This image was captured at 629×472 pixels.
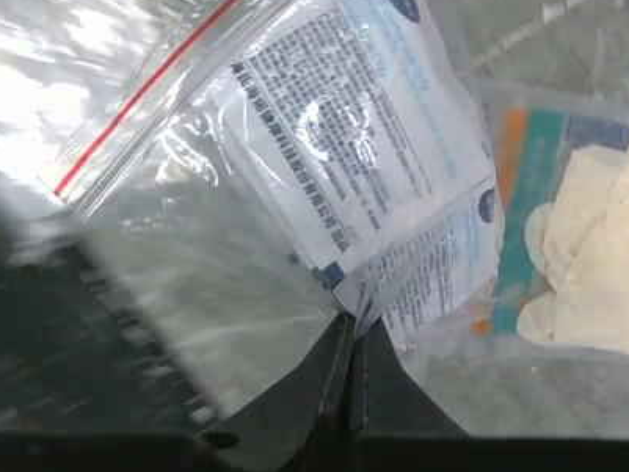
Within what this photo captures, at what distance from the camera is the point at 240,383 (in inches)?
8.94

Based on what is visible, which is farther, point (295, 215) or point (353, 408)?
point (295, 215)

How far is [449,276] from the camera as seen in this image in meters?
0.143

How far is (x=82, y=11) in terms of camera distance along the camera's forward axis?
0.191 meters

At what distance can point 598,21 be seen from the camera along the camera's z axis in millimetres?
198

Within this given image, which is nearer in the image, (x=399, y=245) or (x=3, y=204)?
(x=399, y=245)

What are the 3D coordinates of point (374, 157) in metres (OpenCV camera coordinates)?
(0.012, -0.016, 0.126)

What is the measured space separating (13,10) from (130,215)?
0.068m

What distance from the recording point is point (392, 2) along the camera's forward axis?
118 mm

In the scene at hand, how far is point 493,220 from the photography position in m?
0.143

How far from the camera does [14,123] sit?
7.82 inches

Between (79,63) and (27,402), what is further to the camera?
(27,402)

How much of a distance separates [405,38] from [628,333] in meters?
0.164

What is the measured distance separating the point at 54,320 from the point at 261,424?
15.8cm

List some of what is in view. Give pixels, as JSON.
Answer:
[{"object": "clear zip bag", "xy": [339, 145]}]

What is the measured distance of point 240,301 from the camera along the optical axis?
0.719 ft

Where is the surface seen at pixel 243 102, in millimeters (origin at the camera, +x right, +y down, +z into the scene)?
(-14, -26, 124)
